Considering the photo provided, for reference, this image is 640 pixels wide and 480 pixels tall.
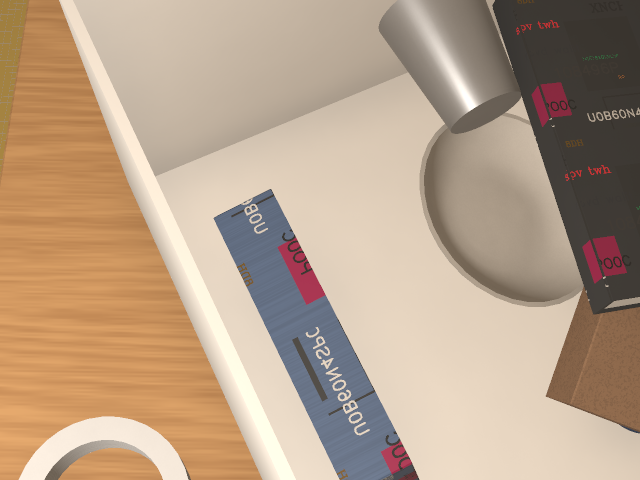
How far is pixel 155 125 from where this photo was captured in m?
0.624

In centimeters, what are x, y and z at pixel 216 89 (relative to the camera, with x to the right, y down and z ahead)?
(-6.6, -9.6, 62.0)

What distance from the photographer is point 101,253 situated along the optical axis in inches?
25.98

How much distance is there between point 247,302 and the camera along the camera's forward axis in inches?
25.35

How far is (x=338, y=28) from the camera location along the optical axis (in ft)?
2.044

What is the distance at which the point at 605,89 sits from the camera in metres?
0.546

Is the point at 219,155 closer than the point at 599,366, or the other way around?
the point at 599,366

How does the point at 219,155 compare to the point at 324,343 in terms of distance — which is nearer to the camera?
the point at 324,343

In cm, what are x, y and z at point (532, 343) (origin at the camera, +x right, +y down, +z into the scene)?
(13.9, 6.8, 63.5)

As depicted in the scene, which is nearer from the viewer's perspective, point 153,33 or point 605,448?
point 153,33

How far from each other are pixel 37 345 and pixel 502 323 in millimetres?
305

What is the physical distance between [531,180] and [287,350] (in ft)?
0.663

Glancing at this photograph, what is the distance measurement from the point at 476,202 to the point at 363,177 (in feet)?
0.353

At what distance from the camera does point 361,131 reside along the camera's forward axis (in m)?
0.696

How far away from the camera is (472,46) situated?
549 millimetres

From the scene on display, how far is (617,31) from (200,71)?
248 mm

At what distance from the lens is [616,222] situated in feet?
1.683
